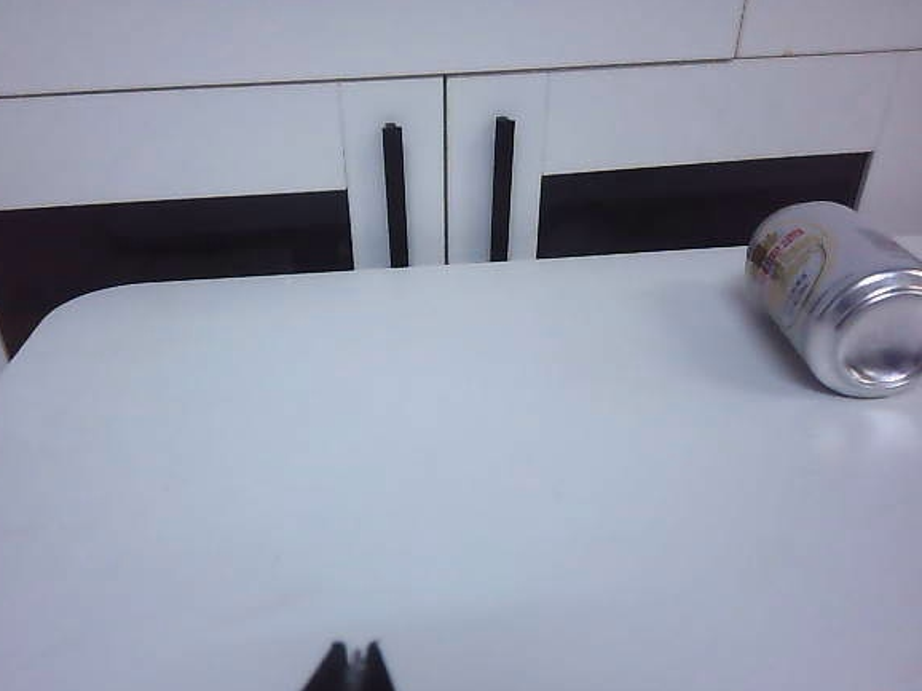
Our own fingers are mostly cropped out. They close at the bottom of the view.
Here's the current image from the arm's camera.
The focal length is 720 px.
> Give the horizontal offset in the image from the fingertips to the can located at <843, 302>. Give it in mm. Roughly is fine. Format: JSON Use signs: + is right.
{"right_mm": 192}
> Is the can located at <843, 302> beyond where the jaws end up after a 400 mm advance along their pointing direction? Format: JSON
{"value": false}
